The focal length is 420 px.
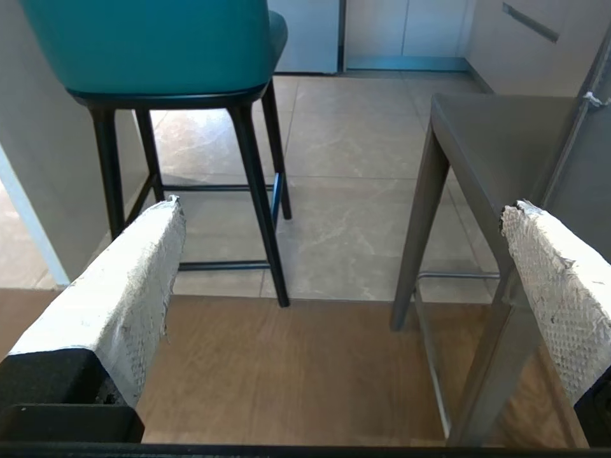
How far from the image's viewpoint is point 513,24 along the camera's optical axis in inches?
68.63

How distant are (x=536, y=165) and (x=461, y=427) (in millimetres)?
325

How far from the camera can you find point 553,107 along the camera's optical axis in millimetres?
600

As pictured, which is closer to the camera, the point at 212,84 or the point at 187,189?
the point at 212,84

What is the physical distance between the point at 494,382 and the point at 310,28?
85.57 inches

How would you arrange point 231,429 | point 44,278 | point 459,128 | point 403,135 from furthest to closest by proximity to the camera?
1. point 403,135
2. point 44,278
3. point 231,429
4. point 459,128

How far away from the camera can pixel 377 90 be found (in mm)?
2192

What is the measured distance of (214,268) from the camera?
0.961 metres

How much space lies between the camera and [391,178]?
1501 mm

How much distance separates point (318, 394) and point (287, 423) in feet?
0.284

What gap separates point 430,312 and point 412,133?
1009 mm

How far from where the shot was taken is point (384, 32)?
89.86 inches

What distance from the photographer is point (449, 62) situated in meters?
2.368

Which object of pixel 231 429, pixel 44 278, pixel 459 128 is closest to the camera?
pixel 459 128

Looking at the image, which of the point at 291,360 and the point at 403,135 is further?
the point at 403,135

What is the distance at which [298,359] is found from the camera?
0.914 meters

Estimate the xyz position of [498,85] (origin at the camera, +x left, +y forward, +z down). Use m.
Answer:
(-0.886, 1.878, -0.657)

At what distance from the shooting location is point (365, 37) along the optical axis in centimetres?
230.9

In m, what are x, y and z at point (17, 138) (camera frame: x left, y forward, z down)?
(0.610, 0.875, -0.192)

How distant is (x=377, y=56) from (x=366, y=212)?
1.412 m

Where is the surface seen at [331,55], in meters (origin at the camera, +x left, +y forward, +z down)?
(-0.144, 2.293, -0.965)

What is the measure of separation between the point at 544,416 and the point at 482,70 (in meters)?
1.782

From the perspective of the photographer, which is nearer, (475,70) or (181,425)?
(181,425)
